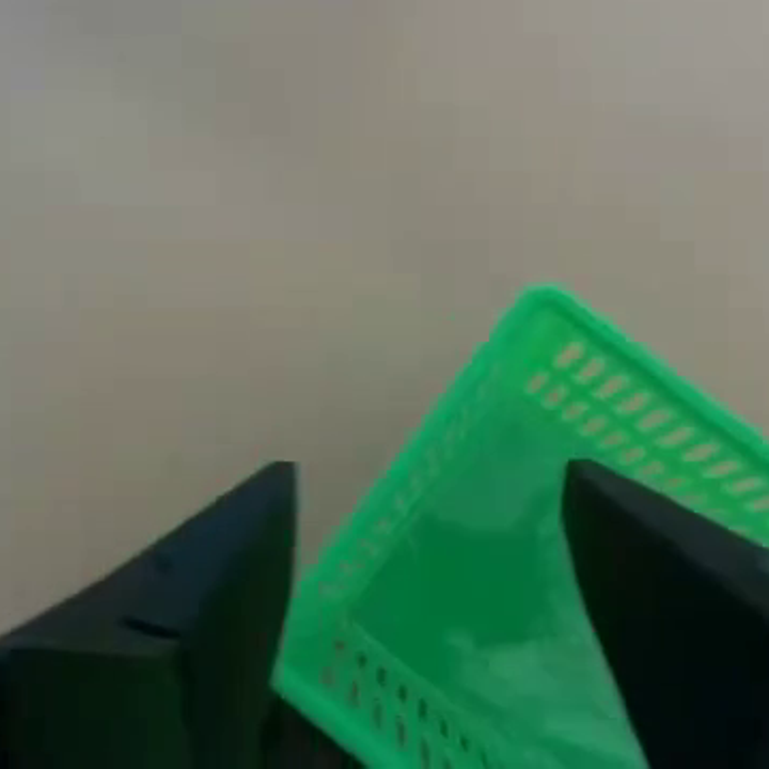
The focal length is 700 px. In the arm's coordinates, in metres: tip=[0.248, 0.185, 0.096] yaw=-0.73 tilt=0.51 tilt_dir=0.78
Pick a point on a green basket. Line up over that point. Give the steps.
Green basket: at (441, 665)
Spot straight below the gripper: (407, 497)
Offset right in the picture ≈ 0.011 m
Offset up in the picture ≈ -0.051 m
Picture right, in the arm's axes = (cos(yaw), sin(yaw)) = (cos(-0.73), sin(-0.73)) = (0.745, -0.667)
Picture up, in the arm's axes = (-sin(yaw), cos(yaw)) = (0.667, 0.745)
Move = offset right · picture right + offset up · picture up = 0.011 · (0.745, -0.667) + (-0.051) · (0.667, 0.745) = (-0.026, -0.045) m
Target = tip + move = (0.248, 0.185) + (-0.026, -0.045) = (0.222, 0.140) m
Distance to move = √((-0.026)² + (-0.045)²) = 0.052 m
Already lined up (within 0.02 m)? 0.052 ≥ 0.02, so no
